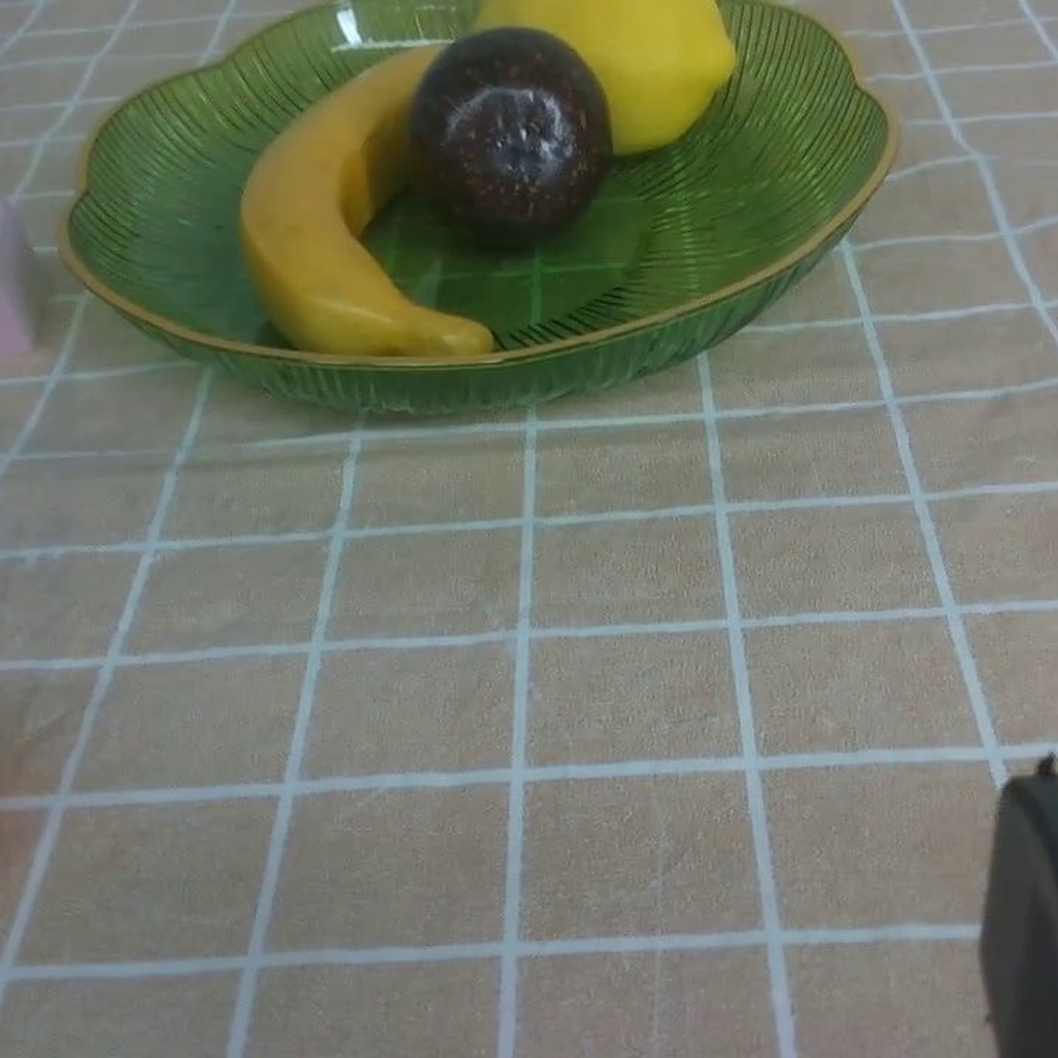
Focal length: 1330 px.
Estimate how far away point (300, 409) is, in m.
0.376
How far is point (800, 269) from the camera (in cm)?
34.3
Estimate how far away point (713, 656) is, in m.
0.293
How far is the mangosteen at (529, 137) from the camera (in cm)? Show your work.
Actual span ≈ 5.9 cm
Opposite edges: (410, 137), (610, 137)
Span in the image = 610 − 410 = 200 px
Depth = focal length × actual span / span in the image = 1330 × 5.9 / 200 = 39.2 cm
